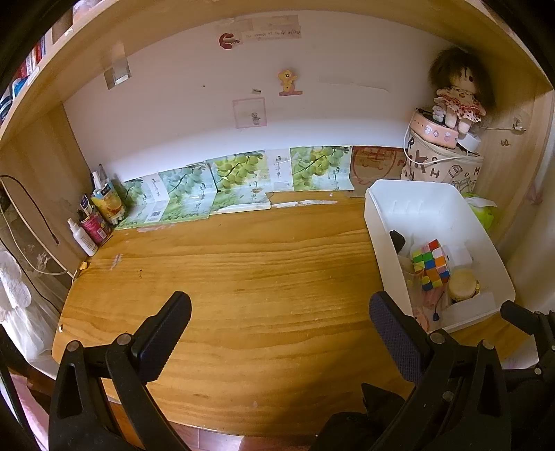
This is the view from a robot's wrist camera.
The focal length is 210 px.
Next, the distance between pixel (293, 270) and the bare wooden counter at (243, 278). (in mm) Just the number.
92
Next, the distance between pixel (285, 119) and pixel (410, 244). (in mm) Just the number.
384
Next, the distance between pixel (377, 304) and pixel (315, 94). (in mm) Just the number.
448
